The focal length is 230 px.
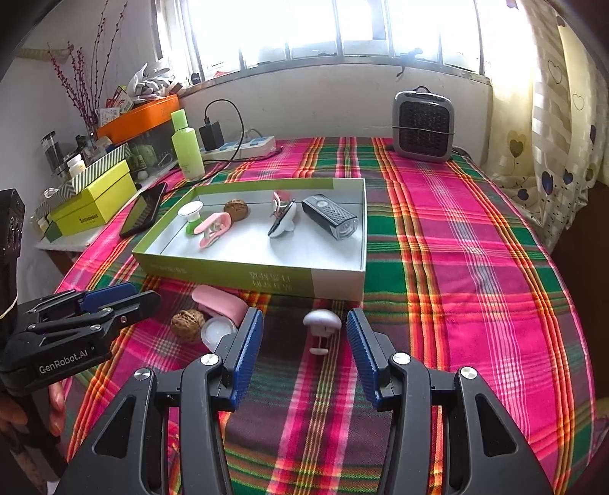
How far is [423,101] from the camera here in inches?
11.76

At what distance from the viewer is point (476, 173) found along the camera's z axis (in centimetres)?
33.5

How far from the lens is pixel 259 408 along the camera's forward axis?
0.415 feet

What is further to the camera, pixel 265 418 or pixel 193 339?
pixel 193 339

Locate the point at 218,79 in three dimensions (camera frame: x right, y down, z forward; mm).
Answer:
(-251, -524, 521)

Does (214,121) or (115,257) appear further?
(214,121)

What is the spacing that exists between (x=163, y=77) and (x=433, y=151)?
0.717 meters

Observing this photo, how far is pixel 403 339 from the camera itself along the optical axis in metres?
0.149

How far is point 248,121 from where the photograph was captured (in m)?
0.600

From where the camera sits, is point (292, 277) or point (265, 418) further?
point (292, 277)

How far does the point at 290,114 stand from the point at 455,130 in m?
0.475

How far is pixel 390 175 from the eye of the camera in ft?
1.098

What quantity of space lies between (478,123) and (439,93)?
0.147 metres

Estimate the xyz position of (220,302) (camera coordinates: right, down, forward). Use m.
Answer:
(-0.062, 0.036, 0.168)

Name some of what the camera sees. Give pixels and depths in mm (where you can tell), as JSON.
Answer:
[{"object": "black light", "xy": [330, 221], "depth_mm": 222}, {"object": "white mushroom-shaped stand", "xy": [321, 328], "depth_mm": 148}, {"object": "green-sided box", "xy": [251, 276], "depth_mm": 182}, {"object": "clear round lid", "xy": [217, 331]}, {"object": "pink clip", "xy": [220, 302], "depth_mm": 168}, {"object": "grey heater", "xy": [422, 128], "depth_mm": 332}]

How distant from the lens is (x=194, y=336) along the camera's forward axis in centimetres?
15.2

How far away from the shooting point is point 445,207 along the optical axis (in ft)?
0.845

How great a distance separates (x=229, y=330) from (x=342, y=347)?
0.080 m
